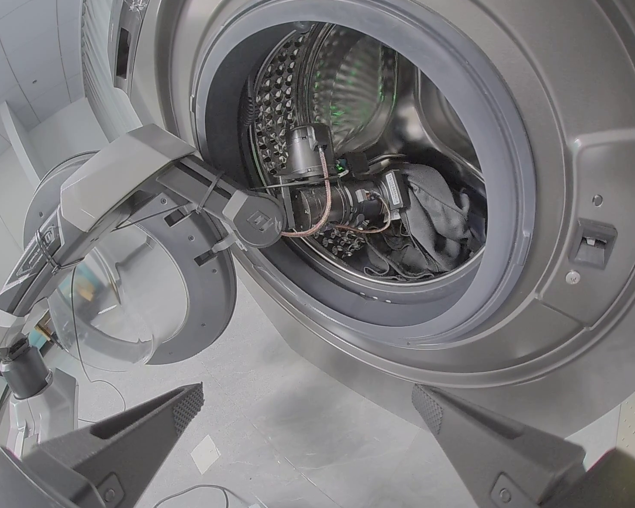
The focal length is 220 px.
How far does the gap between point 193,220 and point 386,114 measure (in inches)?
13.86

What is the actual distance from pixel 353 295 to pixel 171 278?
0.953 ft

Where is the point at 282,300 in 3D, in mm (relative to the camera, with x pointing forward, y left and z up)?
(382, 61, -81)

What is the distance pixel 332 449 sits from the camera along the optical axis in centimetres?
37.6

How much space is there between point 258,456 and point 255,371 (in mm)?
256

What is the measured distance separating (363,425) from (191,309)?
17.04 inches

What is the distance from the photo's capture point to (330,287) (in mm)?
325

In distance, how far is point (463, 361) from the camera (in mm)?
170

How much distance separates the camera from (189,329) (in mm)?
377

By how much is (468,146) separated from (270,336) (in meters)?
0.729

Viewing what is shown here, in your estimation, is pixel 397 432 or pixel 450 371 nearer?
pixel 450 371

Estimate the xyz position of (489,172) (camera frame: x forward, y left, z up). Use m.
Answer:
(0.083, -0.076, 0.037)

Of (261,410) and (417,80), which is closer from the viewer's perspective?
(417,80)

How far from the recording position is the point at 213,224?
1.059 ft

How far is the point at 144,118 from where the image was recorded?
10.32 inches

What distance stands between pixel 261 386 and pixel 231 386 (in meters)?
0.112

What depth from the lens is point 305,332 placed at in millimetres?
399

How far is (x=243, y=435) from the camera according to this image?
0.448m

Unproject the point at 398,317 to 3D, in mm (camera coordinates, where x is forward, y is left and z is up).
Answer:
(237, -91, -70)

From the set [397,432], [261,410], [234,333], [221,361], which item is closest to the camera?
[397,432]

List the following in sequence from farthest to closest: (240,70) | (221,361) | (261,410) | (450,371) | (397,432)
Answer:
(221,361) > (261,410) > (397,432) > (450,371) > (240,70)

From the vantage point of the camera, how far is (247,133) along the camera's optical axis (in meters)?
0.264

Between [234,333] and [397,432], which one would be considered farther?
[234,333]
